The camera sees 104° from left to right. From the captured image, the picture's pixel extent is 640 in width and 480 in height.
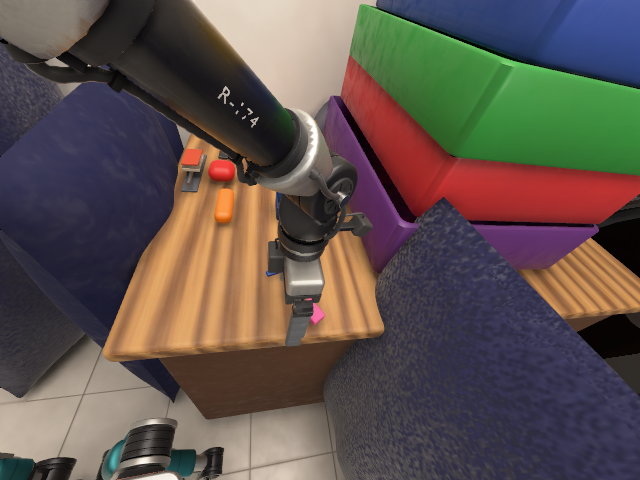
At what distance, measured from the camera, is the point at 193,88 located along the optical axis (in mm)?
121

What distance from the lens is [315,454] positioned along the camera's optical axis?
3.268ft

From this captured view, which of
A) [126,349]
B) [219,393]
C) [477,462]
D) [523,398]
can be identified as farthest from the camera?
[219,393]

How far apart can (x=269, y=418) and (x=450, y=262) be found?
103.5 cm

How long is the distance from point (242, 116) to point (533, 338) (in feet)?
1.358

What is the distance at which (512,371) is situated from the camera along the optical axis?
1.065 feet

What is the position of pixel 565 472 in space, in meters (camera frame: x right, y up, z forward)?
(0.267, -0.253, 0.274)

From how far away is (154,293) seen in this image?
48.2cm

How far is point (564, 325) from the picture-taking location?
31.3cm

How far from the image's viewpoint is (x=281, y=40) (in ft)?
3.332

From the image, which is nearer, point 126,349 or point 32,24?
point 32,24

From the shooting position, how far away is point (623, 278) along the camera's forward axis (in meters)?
0.783

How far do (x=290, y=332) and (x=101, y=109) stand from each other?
605mm

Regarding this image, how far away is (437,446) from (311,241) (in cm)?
38.0

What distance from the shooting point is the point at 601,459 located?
26.0 cm

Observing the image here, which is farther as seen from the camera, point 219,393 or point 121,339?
point 219,393

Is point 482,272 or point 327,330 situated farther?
point 327,330

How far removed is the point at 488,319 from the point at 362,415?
14.53 inches

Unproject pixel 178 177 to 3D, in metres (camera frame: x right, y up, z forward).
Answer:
(-0.411, 0.182, 0.733)

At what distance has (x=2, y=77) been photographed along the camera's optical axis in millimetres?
605

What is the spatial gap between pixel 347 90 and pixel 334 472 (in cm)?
142.5

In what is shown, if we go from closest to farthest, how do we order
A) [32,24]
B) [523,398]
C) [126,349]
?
[32,24] < [523,398] < [126,349]

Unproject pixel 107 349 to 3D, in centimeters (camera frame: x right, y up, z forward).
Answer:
(-34.1, -17.6, 40.5)
